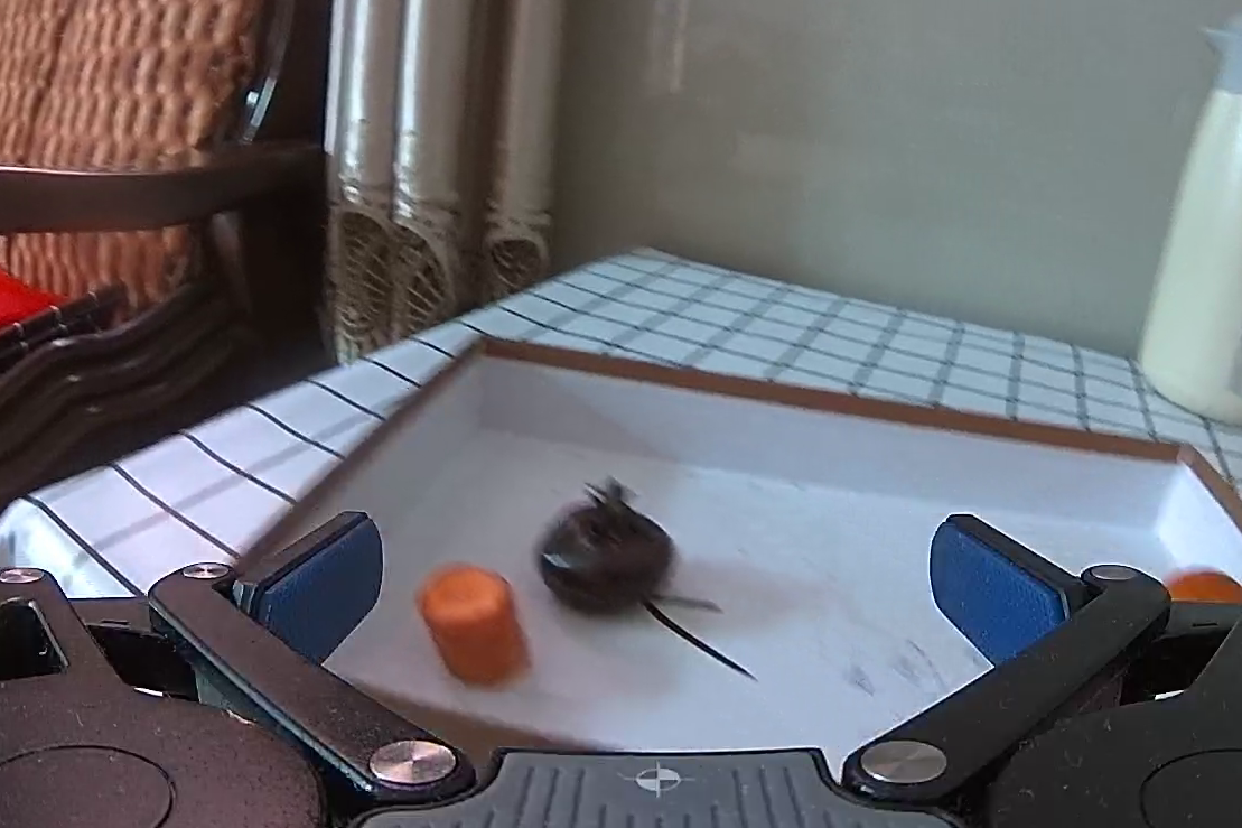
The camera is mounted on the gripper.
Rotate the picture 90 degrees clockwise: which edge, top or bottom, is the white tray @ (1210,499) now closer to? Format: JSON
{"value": "bottom"}
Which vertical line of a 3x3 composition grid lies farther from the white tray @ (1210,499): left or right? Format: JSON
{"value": "left"}
